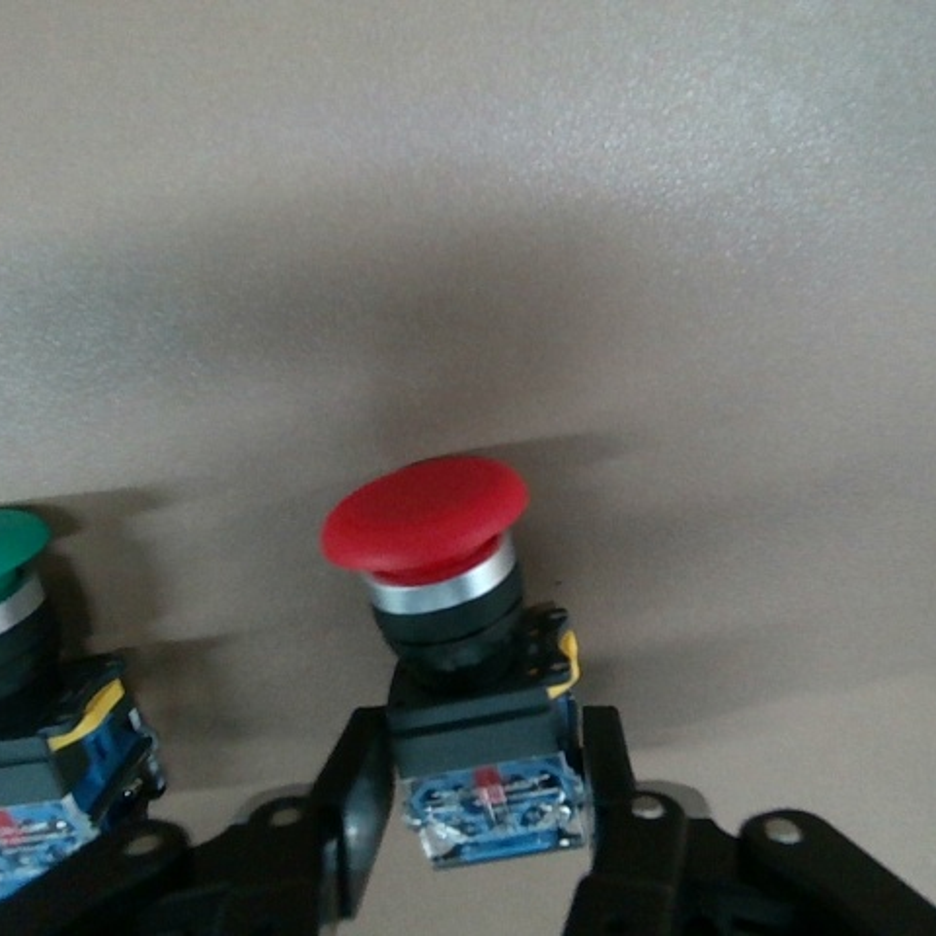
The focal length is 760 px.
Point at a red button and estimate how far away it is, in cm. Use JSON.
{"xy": [428, 521], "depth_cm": 13.5}
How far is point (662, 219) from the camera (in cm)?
14.2
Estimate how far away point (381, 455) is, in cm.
15.8
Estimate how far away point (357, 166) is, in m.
0.14
